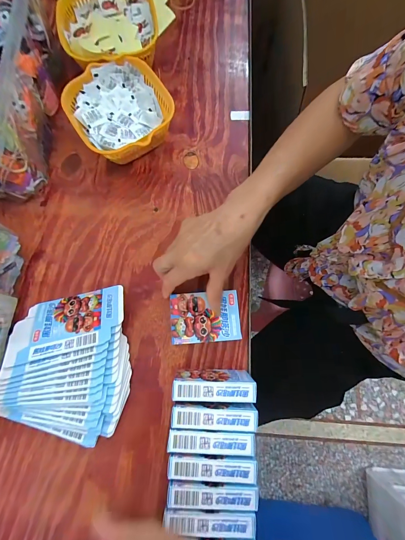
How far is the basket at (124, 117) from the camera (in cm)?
36.6
